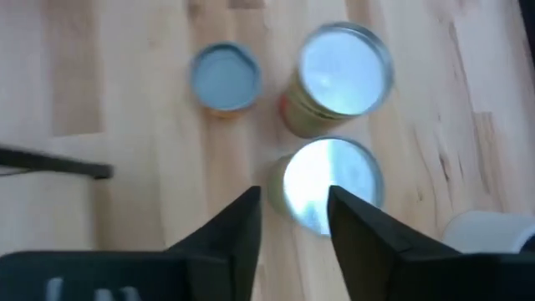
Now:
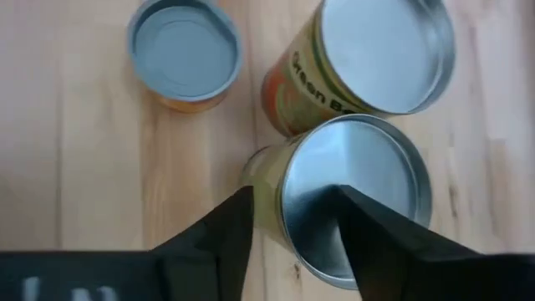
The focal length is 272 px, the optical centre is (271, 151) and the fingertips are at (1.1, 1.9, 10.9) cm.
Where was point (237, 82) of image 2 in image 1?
[261, 95]
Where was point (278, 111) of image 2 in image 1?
[289, 118]
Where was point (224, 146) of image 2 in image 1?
[256, 142]
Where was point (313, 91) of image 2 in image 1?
[306, 107]
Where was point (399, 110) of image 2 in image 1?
[358, 112]
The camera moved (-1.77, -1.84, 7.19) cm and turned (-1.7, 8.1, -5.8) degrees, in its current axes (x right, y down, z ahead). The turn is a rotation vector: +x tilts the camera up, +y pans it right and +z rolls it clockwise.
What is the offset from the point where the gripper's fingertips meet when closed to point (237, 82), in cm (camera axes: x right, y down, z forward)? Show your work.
In image 1: (261, 95)
Lens distortion: small
Without the rotation = (261, 95) rotated by (1.7, -8.1, 5.8) degrees = (228, 83)
Shift in x = 228 - 237 = -9 px, too small to triangulate
Depth by eye ≈ 17.9 cm
Right of the camera = (x - centre x) * depth / focal length = (237 - 271) * 17.9 / 272 = -2.2 cm
Down from the camera = (y - centre y) * depth / focal length = (82 - 151) * 17.9 / 272 = -4.5 cm
Offset = (right, down, depth) - fingertips = (-2.2, -4.5, 17.9) - (1.1, 1.9, 10.9) = (-3.3, -6.4, 7.0) cm
Between the fingers? no
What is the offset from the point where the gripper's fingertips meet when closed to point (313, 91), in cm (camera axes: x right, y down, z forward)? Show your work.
In image 1: (306, 107)
Lens distortion: small
Without the rotation = (306, 107) rotated by (1.7, -8.1, 5.8) degrees = (272, 101)
Shift in x = 272 - 313 = -41 px
Pixels from centre = 272 - 271 = 1 px
Depth = (focal length * move right - pixels from centre * move ahead) / shift = (272 * (-1.77) - 1 * 7.19) / (-41) = (-481.44 - 7.19) / (-41) = -488.63 / (-41) = 11.9 cm
Right of the camera = (x - centre x) * depth / focal length = (313 - 271) * 11.9 / 272 = 1.8 cm
Down from the camera = (y - centre y) * depth / focal length = (91 - 151) * 11.9 / 272 = -2.6 cm
Offset = (right, down, depth) - fingertips = (1.8, -2.6, 11.9) - (1.1, 1.9, 10.9) = (0.7, -4.5, 1.0) cm
Between the fingers? no
